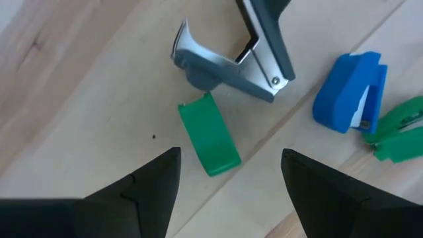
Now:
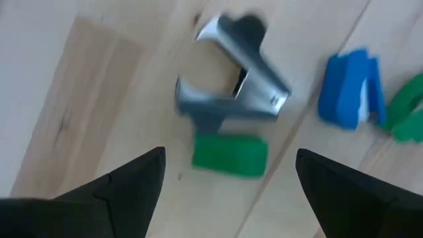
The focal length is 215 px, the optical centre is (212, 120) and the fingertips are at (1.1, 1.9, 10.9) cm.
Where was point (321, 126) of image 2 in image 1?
[311, 124]
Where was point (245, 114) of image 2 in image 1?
[244, 84]
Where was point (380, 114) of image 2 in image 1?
[372, 124]
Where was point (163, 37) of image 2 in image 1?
out of view
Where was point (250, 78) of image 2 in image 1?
[258, 48]
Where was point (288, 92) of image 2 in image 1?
[291, 76]
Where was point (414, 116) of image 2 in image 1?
[401, 135]
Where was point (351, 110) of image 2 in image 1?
[347, 112]
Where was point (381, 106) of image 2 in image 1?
[375, 117]
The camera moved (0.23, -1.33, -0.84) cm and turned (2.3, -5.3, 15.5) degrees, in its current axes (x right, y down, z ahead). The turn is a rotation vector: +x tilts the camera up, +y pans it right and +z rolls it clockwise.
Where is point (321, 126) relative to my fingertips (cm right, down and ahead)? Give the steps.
Match in image 1: (311, 124)
Lens distortion: small
Corrected for the turn = (311, 124) rotated by (-2.3, 5.3, -15.5) degrees = (334, 102)
Parallax in y = 102 − 126 = -24 px
Pixels from centre = 102 − 120 = -18 px
Depth = (focal length × move down − pixels from centre × move ahead) / parallax = (215 × (-1.33) − (-18) × (-0.84)) / (-24) = (-285.95 − 15.12) / (-24) = -301.07 / (-24) = 12.5 cm
Right of the camera = (x − centre x) × depth / focal length = (321 − 212) × 12.5 / 215 = 6.3 cm
Down from the camera = (y − centre y) × depth / focal length = (126 − 120) × 12.5 / 215 = 0.3 cm
Offset = (right, down, depth) − fingertips = (6.3, 0.3, 12.5) − (1.1, 1.9, 10.9) = (5.2, -1.6, 1.6) cm
Between the fingers? no
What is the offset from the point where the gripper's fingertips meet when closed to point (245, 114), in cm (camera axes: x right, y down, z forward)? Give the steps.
Match in image 1: (244, 84)
Lens distortion: small
Corrected for the turn = (244, 84) rotated by (-2.3, 5.3, -15.5) degrees = (254, 82)
Parallax in y = 82 − 114 = -32 px
Pixels from centre = 82 − 120 = -38 px
Depth = (focal length × move down − pixels from centre × move ahead) / parallax = (215 × (-1.33) − (-38) × (-0.84)) / (-32) = (-285.95 − 31.92) / (-32) = -317.87 / (-32) = 9.9 cm
Right of the camera = (x − centre x) × depth / focal length = (245 − 212) × 9.9 / 215 = 1.5 cm
Down from the camera = (y − centre y) × depth / focal length = (114 − 120) × 9.9 / 215 = -0.3 cm
Offset = (right, down, depth) − fingertips = (1.5, -0.3, 9.9) − (1.1, 1.9, 10.9) = (0.4, -2.2, -1.0) cm
Between the fingers? no
